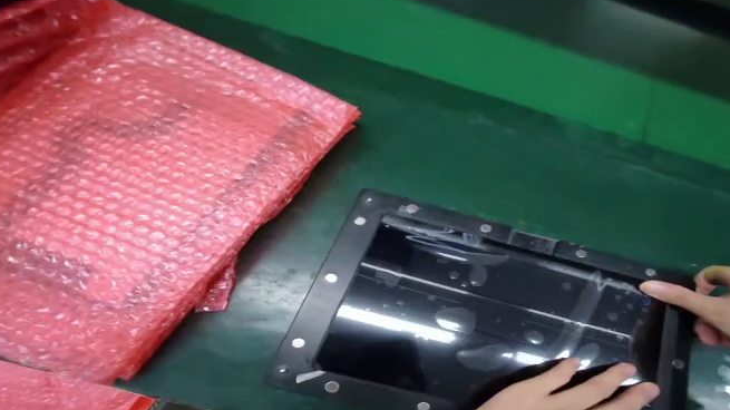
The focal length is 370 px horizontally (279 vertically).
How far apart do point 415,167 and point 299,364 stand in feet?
0.726

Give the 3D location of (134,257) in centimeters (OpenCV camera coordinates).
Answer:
(-13.5, 4.3, 23.2)

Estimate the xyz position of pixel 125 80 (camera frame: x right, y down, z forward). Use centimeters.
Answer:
(-15.8, -10.4, 30.2)

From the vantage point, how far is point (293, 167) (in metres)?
0.274

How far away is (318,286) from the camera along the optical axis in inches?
9.69

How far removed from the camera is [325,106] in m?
0.297

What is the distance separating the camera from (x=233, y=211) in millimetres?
253

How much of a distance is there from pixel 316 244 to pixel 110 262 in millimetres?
123

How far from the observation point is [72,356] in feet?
0.678

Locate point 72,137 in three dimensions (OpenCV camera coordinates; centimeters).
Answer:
(-18.4, -5.2, 27.9)

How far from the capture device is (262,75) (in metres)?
0.307

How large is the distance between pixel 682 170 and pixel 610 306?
203mm

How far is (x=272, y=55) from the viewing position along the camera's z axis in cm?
37.4

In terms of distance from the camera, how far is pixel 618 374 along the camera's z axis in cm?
20.0

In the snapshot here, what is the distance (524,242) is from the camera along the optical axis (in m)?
0.281
